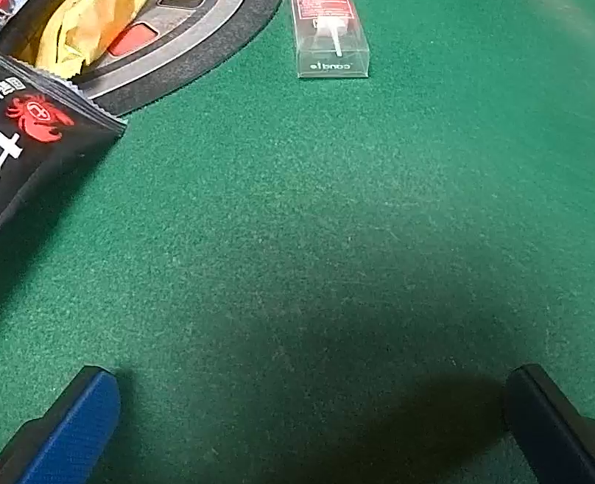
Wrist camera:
Q: Point to the green table.
A: (406,202)
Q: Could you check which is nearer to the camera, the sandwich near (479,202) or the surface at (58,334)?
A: There isn't a sandwich in this view.
